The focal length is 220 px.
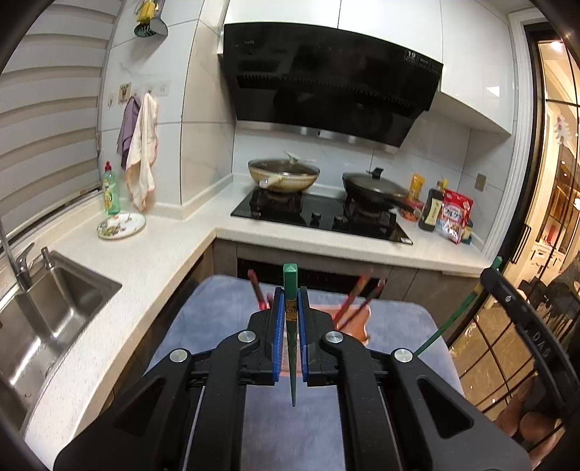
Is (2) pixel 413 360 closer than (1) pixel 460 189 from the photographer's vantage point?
Yes

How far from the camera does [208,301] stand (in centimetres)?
51.9

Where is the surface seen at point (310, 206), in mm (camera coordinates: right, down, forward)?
(91, -134, 1043)

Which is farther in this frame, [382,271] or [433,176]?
[433,176]

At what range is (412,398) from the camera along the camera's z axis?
44mm

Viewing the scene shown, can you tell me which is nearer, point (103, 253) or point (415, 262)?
point (103, 253)

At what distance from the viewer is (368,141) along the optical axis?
1056 mm

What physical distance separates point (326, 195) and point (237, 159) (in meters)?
0.559

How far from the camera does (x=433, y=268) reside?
0.758 m

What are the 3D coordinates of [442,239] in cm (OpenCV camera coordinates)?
(77.5, 2.3, 95.4)

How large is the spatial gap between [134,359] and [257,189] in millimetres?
798

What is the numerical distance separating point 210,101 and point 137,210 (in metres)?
0.532

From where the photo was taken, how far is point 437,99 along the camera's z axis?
0.731m

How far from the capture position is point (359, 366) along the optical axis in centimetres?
6.2

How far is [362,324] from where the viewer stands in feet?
1.254

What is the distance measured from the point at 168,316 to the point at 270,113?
996 mm

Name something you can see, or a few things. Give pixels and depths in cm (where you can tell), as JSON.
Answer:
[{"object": "green chopstick", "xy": [290, 283]}, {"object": "green soap bottle", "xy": [110, 190], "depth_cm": 67.8}, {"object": "patterned plate", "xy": [121, 225], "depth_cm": 64.0}, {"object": "white counter", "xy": [163, 253], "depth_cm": 56.6}, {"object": "blue-grey towel", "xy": [217, 311], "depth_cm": 49.5}, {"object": "stove", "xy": [319, 217], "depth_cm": 87.5}]

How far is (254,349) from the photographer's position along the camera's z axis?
0.076m
